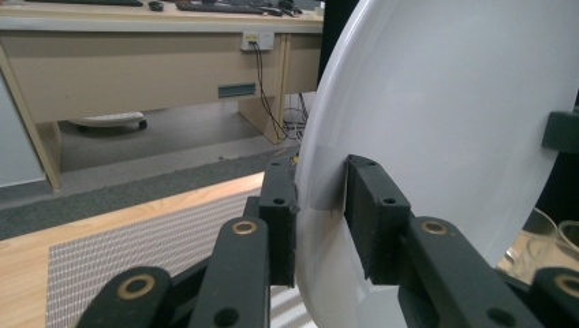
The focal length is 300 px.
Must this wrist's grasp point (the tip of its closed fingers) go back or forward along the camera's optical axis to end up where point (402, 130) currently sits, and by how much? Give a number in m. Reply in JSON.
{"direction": "forward", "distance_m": 0.021}

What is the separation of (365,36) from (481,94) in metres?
0.108

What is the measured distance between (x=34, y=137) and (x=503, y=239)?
5.085ft

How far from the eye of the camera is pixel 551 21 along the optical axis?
0.148 meters

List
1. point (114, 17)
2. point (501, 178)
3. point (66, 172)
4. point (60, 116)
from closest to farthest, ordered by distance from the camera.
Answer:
point (501, 178), point (114, 17), point (60, 116), point (66, 172)

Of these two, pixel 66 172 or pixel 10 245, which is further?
pixel 66 172

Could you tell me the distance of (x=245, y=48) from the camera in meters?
1.461

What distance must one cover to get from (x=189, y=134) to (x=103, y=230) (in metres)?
1.549

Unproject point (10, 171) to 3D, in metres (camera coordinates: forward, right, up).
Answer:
(1.186, -1.131, -0.031)

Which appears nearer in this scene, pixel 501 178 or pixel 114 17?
pixel 501 178

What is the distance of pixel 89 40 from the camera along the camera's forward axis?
112.3 cm

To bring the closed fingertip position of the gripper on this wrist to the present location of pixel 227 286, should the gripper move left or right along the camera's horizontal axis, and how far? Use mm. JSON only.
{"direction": "left", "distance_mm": 21}

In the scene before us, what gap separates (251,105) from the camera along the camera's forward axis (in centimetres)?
202.2

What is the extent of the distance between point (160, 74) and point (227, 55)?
1.068 ft

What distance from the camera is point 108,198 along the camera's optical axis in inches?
51.38

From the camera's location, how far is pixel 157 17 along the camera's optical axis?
1.209 metres

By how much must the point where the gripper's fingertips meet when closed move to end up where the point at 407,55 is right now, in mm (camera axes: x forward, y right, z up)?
(1, 36, 50)

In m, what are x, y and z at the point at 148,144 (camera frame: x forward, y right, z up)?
(1.728, -0.834, 0.115)

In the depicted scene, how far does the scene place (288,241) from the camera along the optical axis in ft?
0.260

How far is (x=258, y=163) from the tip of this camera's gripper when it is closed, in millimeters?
1572

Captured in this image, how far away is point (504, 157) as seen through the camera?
18.3cm

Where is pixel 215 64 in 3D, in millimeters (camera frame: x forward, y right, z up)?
(1436, -367, 480)

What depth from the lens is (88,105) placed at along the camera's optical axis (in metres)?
1.244

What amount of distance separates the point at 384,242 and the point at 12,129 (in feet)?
4.975

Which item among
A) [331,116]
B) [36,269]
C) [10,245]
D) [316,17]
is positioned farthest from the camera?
[316,17]

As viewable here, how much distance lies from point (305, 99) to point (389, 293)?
1924 mm

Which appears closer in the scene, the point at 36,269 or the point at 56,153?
the point at 36,269
